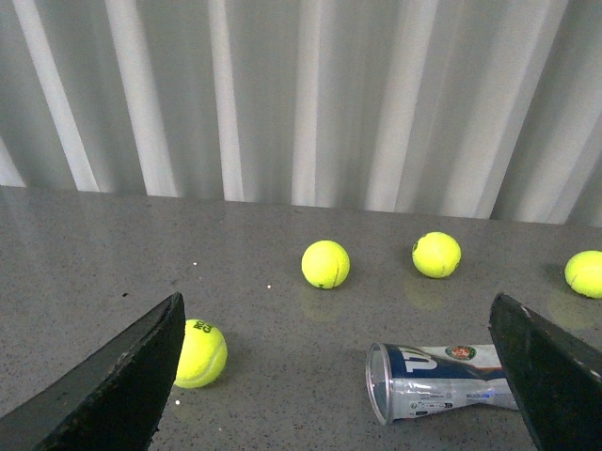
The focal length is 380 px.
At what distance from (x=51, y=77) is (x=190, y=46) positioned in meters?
0.24

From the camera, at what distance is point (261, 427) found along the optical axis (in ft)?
1.17

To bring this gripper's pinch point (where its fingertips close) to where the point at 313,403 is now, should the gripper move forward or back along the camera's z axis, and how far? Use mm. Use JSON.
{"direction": "forward", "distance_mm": 280}

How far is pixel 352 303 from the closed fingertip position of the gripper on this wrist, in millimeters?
422

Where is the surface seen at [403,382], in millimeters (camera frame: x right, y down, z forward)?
(93, 137, 336)

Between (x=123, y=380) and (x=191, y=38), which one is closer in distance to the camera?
(x=123, y=380)

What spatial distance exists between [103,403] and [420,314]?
1.592 ft

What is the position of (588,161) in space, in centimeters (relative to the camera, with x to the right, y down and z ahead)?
(51.4, -12.5, 66.5)

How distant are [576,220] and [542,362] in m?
0.83

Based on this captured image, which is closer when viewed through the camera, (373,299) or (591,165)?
(373,299)

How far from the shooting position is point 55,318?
46.2cm

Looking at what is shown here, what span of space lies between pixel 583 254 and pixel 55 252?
80.4cm

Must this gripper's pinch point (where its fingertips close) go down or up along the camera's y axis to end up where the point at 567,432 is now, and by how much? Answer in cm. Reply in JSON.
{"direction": "down", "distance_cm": 2.0}

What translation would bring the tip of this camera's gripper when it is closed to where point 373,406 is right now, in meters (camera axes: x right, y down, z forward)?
(0.064, 0.154, 0.272)

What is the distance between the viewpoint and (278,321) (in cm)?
47.7

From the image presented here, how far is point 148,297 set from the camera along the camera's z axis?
50.2 cm

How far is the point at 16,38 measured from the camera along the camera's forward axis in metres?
0.61

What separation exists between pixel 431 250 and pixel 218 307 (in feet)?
1.02

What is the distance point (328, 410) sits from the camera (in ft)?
1.23

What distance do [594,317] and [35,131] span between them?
0.99 m

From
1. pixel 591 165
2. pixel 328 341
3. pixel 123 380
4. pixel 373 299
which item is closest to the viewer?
pixel 123 380

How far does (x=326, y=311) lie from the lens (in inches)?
19.56

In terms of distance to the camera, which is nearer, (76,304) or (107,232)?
(76,304)

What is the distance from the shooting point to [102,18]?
59.2 centimetres

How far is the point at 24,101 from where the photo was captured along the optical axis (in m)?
0.68

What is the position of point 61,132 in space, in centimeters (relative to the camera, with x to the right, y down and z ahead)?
(-44.2, -18.2, 68.9)

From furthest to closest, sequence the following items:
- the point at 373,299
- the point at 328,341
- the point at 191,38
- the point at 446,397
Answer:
the point at 191,38, the point at 373,299, the point at 328,341, the point at 446,397
